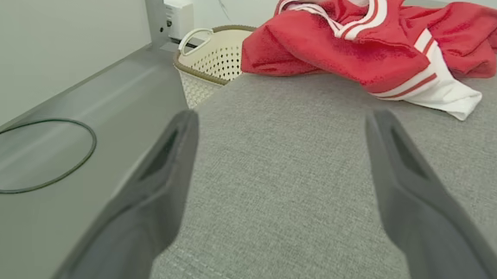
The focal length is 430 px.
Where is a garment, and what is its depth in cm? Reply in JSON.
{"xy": [388, 41], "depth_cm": 30.1}
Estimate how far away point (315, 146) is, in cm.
29.7
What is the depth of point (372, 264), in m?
0.225
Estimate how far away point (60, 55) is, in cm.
81.3
